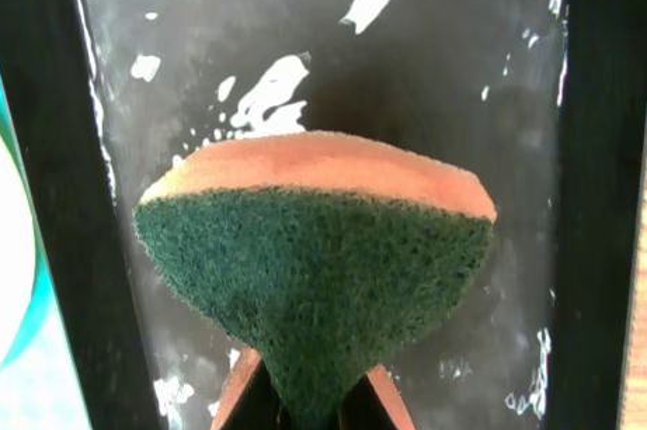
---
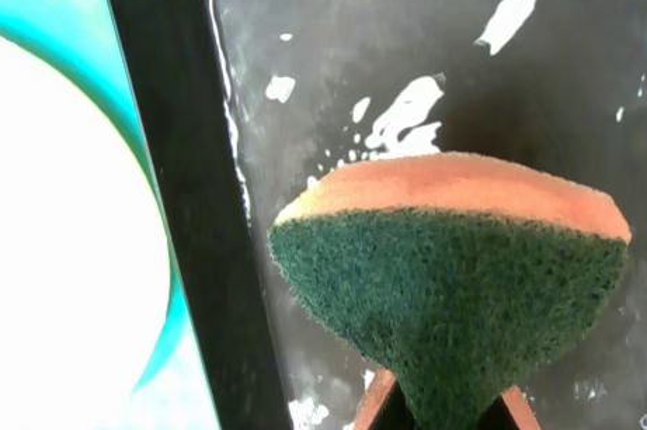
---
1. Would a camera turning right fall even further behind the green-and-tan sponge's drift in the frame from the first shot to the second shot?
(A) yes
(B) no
B
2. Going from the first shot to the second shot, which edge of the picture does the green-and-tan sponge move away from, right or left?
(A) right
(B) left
B
